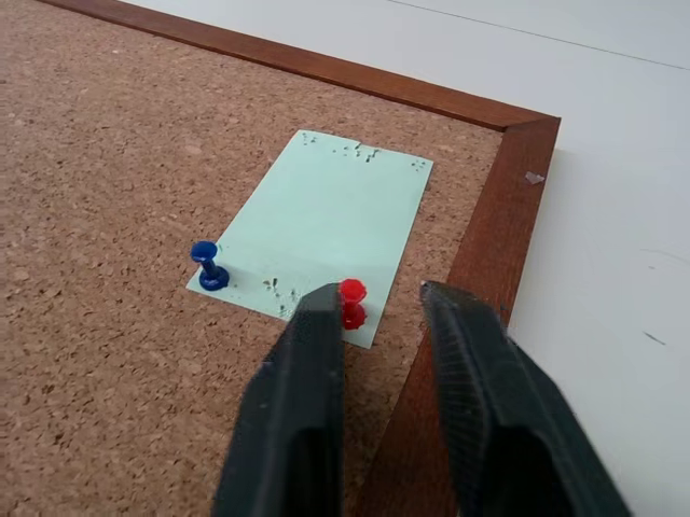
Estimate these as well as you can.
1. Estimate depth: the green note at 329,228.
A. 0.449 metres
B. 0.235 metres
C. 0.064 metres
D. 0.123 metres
D
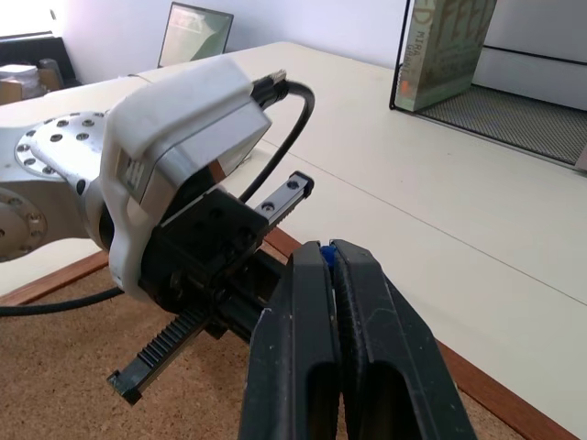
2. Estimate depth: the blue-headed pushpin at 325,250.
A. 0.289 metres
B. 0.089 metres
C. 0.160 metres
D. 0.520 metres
B
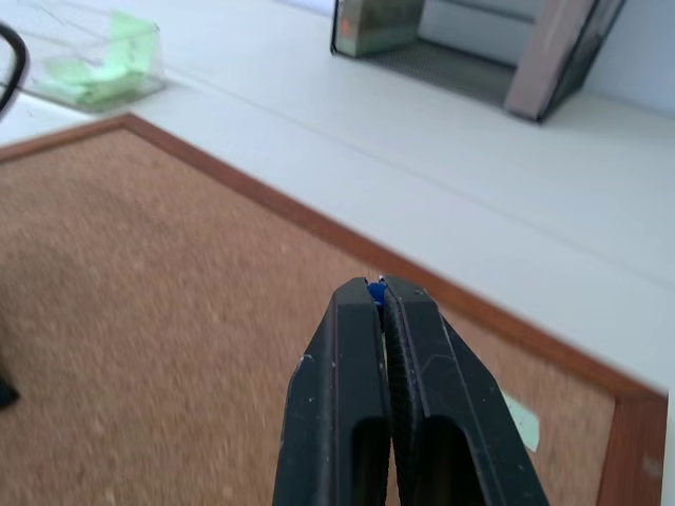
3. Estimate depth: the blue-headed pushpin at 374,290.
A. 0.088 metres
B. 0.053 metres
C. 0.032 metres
A
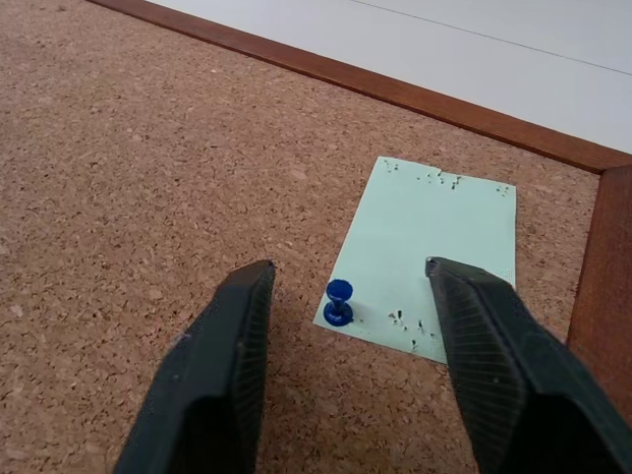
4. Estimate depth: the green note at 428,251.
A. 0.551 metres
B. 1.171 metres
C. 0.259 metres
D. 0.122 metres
D
